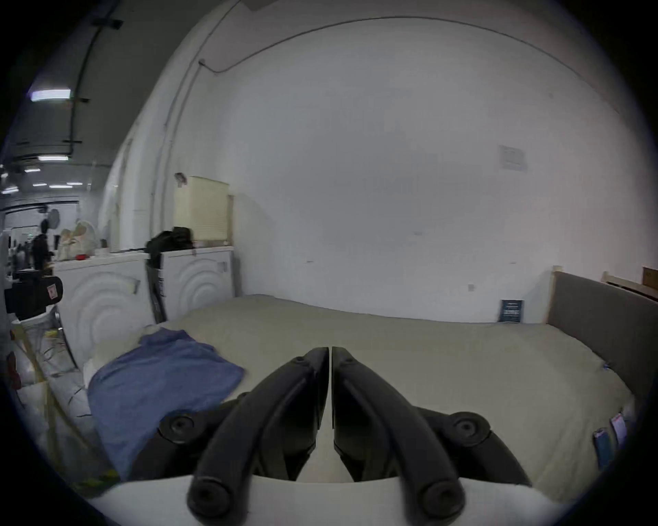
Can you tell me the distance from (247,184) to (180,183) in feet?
1.702

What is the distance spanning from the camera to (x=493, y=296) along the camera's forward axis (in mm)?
842

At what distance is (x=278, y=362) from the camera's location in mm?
567

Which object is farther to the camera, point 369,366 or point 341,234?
point 341,234

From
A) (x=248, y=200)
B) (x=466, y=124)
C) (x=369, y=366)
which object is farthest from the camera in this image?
(x=248, y=200)

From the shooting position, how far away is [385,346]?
2.264 ft

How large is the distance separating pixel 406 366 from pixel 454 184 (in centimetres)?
94.9

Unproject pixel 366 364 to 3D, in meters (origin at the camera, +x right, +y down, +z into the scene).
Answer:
(0.120, 0.328, 0.570)

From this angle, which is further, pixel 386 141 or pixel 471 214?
pixel 386 141

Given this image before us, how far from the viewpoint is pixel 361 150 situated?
1027 mm

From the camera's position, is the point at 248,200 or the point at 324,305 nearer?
the point at 324,305

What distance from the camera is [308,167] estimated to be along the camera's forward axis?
1.156 meters

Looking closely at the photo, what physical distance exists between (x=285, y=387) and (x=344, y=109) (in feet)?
4.702

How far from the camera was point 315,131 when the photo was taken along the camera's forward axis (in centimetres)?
110.8

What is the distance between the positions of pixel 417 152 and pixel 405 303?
86.5cm

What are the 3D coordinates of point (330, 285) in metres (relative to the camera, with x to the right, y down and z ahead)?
(0.006, 0.135, 1.185)

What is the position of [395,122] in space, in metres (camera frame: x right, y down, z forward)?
(0.403, -0.854, 0.932)

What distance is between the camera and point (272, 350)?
2.100ft

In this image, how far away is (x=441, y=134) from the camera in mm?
853

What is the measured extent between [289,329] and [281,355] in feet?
0.699

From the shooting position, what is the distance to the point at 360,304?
1.127 meters

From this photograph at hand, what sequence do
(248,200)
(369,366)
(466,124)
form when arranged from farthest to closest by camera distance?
1. (248,200)
2. (466,124)
3. (369,366)

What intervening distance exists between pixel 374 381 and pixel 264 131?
5.532 feet
